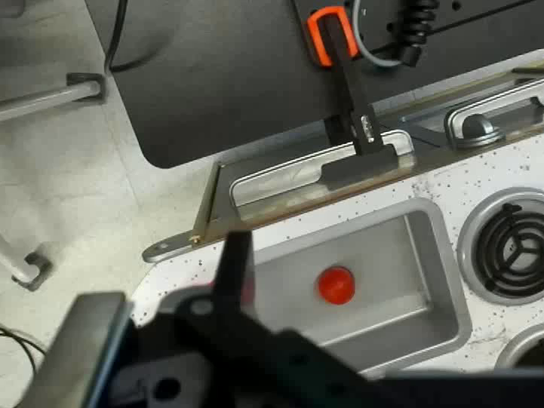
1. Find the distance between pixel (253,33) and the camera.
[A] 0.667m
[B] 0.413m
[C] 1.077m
[B] 0.413m
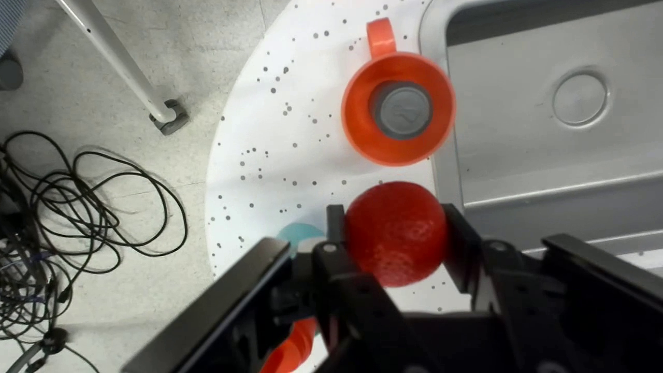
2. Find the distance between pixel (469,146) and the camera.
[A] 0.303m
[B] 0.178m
[A] 0.303m
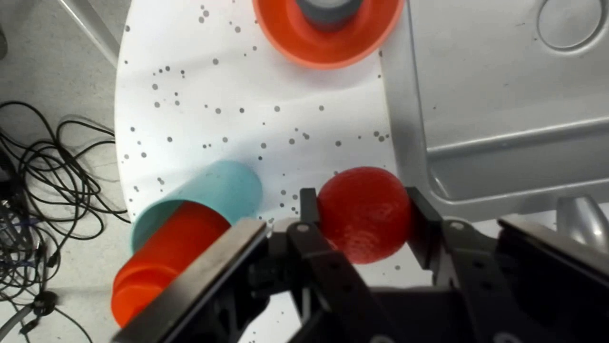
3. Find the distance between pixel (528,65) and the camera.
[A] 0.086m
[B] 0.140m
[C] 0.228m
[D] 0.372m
[C] 0.228m
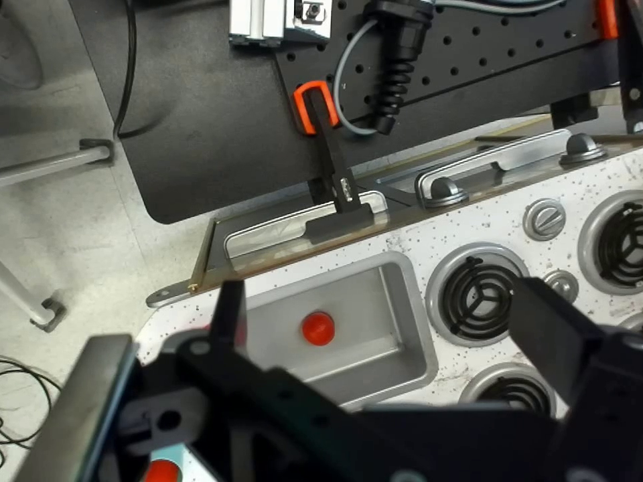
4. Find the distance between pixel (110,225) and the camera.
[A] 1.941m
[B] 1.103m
[B] 1.103m
